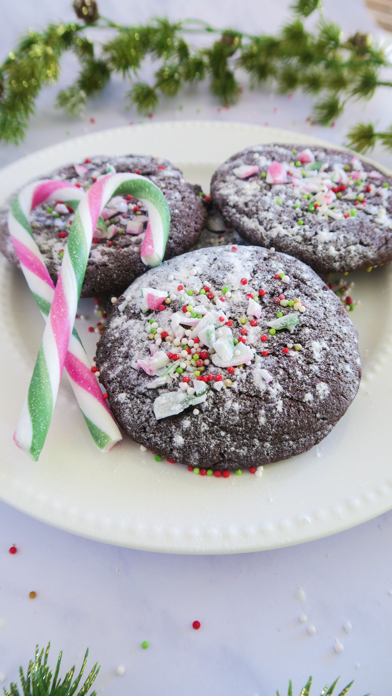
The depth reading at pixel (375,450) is 0.162 m.
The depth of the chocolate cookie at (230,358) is 0.159 m.
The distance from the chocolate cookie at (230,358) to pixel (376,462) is 0.051 m.
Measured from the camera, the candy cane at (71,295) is 0.166 m away.
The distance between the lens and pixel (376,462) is 0.160 m.
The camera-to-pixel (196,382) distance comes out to 0.155 m.
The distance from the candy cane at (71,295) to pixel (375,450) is 0.099 m.
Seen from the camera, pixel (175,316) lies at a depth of 0.165 m.
